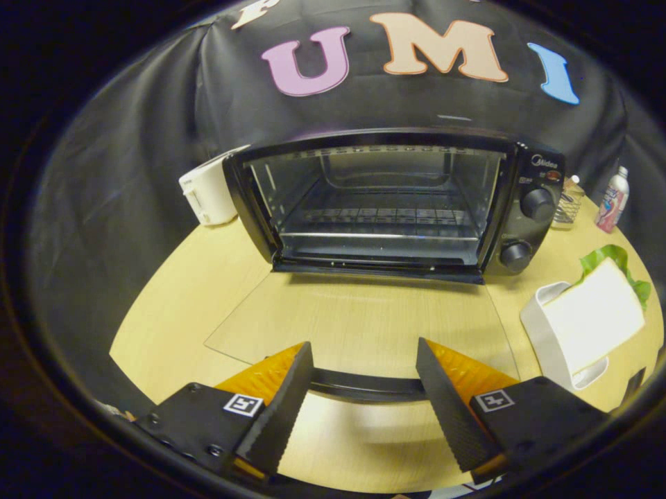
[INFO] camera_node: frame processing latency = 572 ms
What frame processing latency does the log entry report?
The log entry reports a frame processing latency of 572 ms.
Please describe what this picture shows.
A fisheye view shows a two-fingered gripper in front of an open, empty black toaster oven on a light wood table, with a black cloth backdrop bearing coloured letters.
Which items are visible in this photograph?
The photograph shows a black toaster oven, a white appliance, a bottle, a metal grater-like object, a white holder with a white item and green leaf-like material, coloured letters, and two gripper fingers on a light wood table.
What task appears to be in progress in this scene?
The gripper appears to be handling the open door of the toaster oven, although the exact task is not certain.
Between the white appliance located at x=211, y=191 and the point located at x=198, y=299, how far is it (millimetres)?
267 millimeters
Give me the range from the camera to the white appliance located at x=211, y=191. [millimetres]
434 millimeters
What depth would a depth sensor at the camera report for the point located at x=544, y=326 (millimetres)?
134 millimeters
